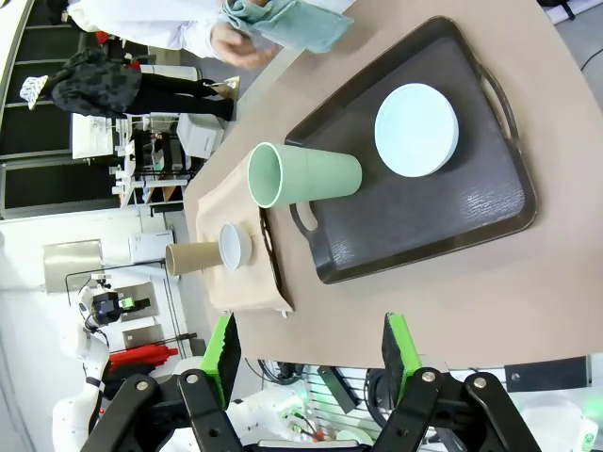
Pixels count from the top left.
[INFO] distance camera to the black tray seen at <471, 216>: 390 millimeters
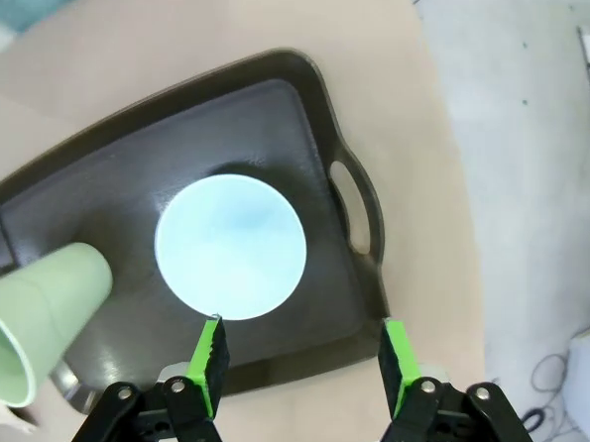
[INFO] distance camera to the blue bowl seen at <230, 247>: 273 millimeters
